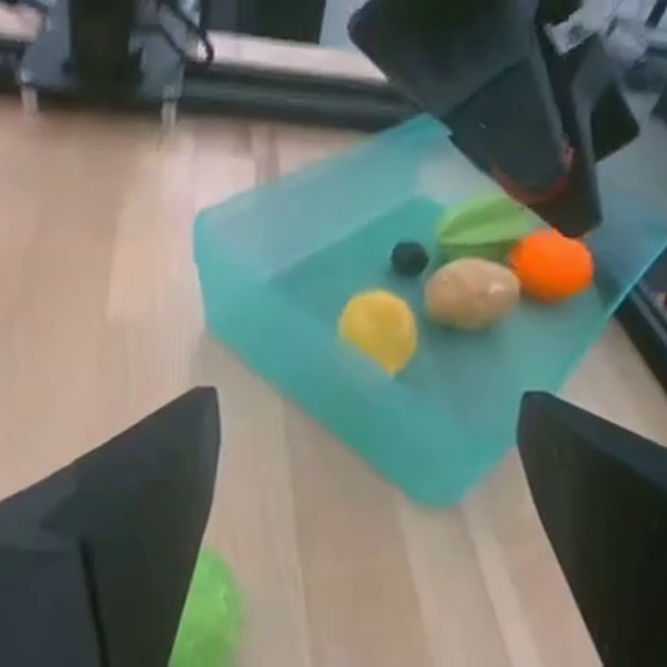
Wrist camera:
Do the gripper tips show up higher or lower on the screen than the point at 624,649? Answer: The gripper tips are higher in the picture.
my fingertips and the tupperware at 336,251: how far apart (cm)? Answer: 30.7 centimeters in a straight line.
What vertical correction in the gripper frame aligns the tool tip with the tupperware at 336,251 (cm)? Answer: It's 3.9 centimeters down.
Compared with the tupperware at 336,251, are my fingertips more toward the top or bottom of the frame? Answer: The fingertips are closer to the bottom edge than the tupperware at 336,251.
